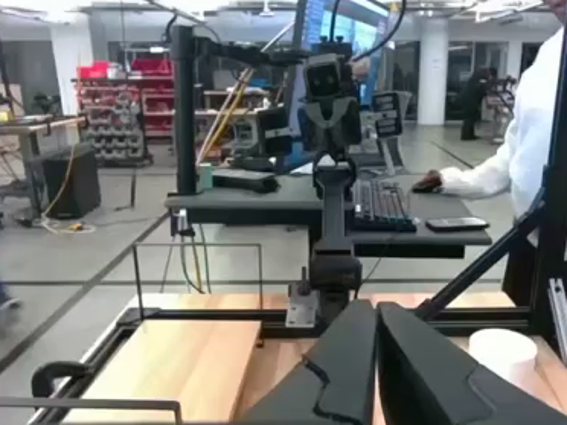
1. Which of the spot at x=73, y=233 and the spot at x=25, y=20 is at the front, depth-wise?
the spot at x=73, y=233
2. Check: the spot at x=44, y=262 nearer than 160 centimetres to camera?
no
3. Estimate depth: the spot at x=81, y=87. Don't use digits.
four hundred fifty-nine centimetres
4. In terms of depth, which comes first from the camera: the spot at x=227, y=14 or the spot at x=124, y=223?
the spot at x=124, y=223
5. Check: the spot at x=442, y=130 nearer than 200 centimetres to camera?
no
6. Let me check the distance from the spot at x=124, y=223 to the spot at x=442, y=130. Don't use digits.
two hundred fifty-nine centimetres
